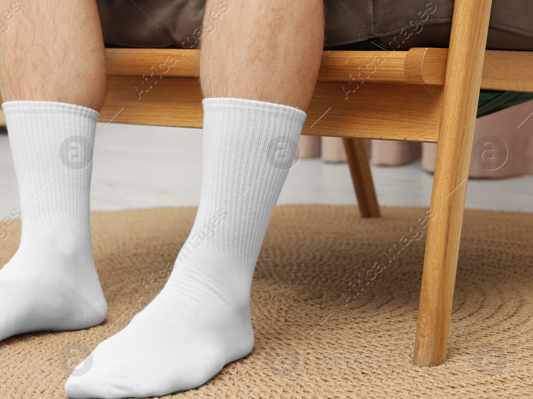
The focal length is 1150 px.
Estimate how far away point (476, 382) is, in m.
1.176
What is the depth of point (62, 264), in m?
1.295
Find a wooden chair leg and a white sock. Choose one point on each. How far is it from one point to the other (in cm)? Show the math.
Wooden chair leg: at (361, 177), depth ≈ 185.3 cm
White sock: at (204, 264), depth ≈ 120.0 cm
Offset across the image ≈ 29.9 cm
Depth offset = 185.3 − 120.0 = 65.3 cm
Total distance = √(offset across the image² + depth offset²) = √(29.9² + 65.3²) = 71.8 cm
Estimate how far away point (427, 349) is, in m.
1.207
